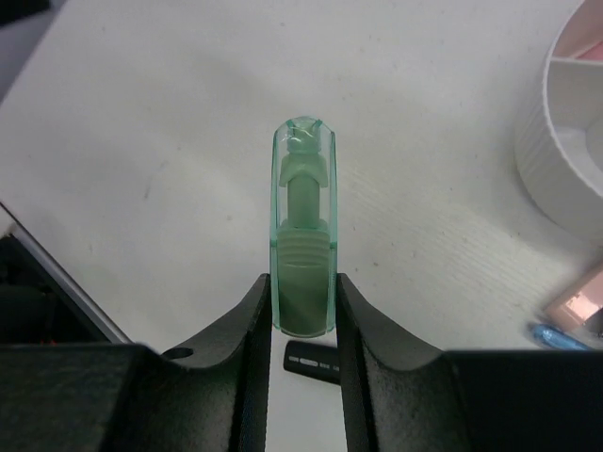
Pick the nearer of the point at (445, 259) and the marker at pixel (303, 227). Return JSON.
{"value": "marker at pixel (303, 227)"}

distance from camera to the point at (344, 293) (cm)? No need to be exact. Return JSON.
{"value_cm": 12}

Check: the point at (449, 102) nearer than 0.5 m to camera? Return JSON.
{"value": true}

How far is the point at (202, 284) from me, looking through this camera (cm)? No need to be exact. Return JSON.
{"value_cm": 33}

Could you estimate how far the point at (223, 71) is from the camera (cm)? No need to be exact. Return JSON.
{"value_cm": 36}

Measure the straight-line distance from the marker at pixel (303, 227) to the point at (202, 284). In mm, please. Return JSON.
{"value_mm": 227}

